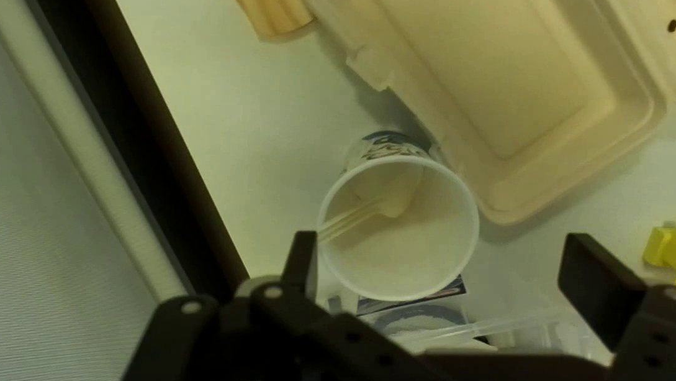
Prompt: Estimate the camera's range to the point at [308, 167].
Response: 35.3 cm.

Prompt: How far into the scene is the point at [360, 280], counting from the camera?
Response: 25.6 cm.

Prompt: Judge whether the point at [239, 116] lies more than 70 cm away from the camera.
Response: No.

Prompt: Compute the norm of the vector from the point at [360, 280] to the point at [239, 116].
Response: 15.9 cm.

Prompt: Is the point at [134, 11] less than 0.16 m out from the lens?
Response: No.

